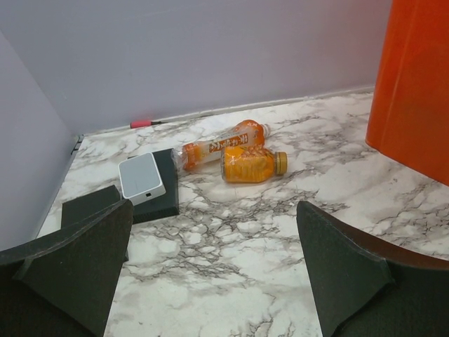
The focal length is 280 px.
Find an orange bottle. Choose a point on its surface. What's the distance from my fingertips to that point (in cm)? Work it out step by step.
Where the fingertips would meet: at (214, 206), depth: about 14.9 cm
Orange bottle: at (245, 164), depth: about 47.9 cm
Forward = object depth - fingertip depth = 47.9 - 14.9 = 33.0 cm
Right of the fingertips: about 4.0 cm
Down from the fingertips: about -3.1 cm
Total distance = sqrt(forward^2 + right^2 + down^2) = sqrt(33.0^2 + 4.0^2 + (-3.1)^2) = 33.4 cm
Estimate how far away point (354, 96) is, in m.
0.663
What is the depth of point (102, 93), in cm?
66.6
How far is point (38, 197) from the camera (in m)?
0.580
